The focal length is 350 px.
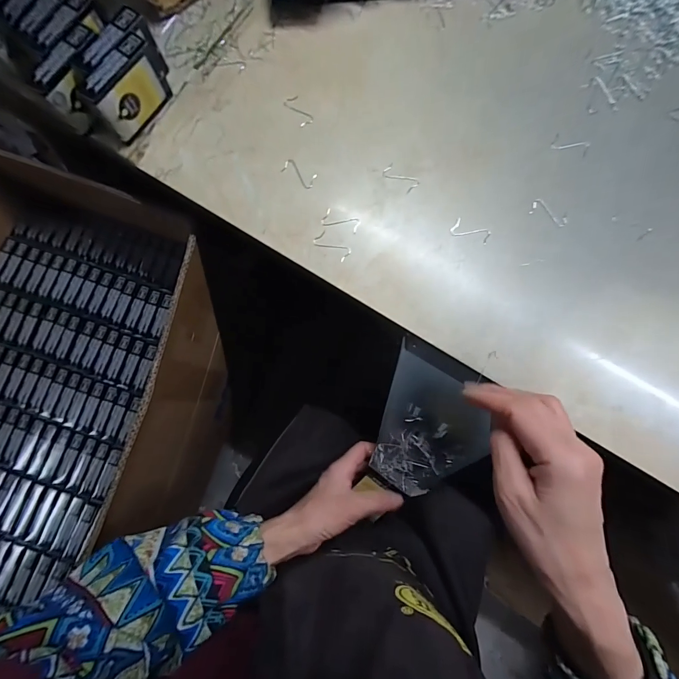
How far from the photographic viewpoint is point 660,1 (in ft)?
1.18

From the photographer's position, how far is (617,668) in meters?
0.20

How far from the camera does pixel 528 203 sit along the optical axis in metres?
0.33

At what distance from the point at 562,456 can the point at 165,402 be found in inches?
14.84

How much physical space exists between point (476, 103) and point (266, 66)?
215mm

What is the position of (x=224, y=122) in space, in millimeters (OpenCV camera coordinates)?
(-114, -215, 344)

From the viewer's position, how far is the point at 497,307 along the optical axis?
318 millimetres

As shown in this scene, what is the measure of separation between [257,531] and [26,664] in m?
0.16

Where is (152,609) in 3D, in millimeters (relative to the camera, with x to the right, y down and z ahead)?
(-147, 213, 274)

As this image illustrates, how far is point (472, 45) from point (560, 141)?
134 millimetres

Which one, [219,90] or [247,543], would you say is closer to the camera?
[247,543]

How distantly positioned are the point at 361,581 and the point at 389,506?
78 millimetres

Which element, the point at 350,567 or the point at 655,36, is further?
the point at 655,36

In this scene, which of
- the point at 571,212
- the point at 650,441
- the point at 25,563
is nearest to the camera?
the point at 650,441

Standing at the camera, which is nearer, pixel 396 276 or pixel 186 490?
pixel 396 276

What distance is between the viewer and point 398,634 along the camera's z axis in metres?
0.22

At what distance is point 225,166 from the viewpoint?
13.31 inches

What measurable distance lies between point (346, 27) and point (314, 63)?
52 mm

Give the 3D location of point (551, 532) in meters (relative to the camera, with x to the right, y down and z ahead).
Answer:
(0.124, 0.113, 0.203)

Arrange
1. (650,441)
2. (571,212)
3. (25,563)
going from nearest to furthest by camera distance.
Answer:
1. (650,441)
2. (571,212)
3. (25,563)

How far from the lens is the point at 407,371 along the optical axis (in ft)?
1.13

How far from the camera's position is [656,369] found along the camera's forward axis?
30.7 cm

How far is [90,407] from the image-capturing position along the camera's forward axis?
477 mm
